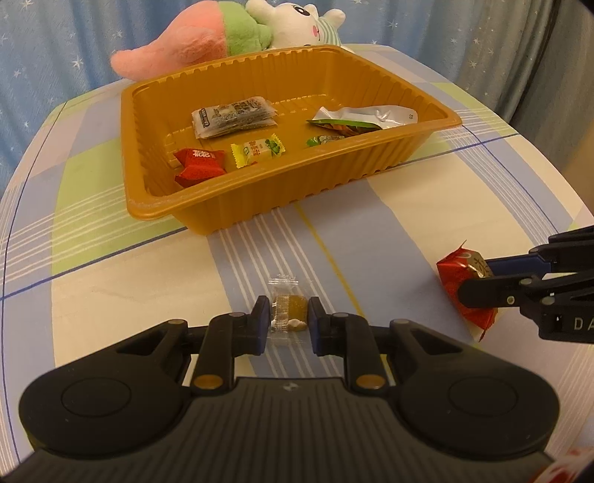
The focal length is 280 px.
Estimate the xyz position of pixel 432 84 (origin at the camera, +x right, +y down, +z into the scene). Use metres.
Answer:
(0.262, -0.278, 0.406)

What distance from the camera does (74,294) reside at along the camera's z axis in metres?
0.17

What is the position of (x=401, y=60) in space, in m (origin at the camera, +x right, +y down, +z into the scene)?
(0.243, -0.385, 0.482)

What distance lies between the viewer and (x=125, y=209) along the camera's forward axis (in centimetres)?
21.4

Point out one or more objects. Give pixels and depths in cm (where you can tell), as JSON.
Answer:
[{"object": "grey sachet", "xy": [234, 117], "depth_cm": 25.5}, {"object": "silver-green pouch", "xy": [368, 119], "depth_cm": 24.4}, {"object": "yellow candy", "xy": [258, 151], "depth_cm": 23.5}, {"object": "red date candy packet", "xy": [459, 279], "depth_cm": 15.0}, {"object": "small clear-wrapped amber candy", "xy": [288, 316]}, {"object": "orange plastic tray", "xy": [297, 193], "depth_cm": 21.0}]

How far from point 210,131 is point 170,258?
0.13m

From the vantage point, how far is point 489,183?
0.26 meters

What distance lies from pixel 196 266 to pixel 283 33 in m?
0.34

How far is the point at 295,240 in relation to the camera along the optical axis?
0.20 meters

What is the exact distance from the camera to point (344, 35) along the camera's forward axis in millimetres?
547

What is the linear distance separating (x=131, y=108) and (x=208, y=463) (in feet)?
0.83

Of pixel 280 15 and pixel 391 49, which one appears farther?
pixel 391 49

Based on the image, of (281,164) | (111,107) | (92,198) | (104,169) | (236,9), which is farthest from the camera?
(111,107)

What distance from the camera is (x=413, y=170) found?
25.8 cm

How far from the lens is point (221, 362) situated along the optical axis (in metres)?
0.07

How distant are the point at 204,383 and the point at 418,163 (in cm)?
28.5

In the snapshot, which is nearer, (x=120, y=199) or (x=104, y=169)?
(x=120, y=199)

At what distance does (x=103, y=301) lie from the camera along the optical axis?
0.544 ft
